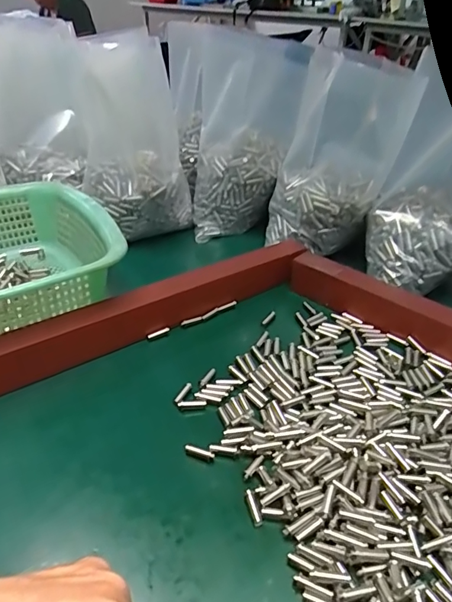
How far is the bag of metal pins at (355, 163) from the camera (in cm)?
49.6
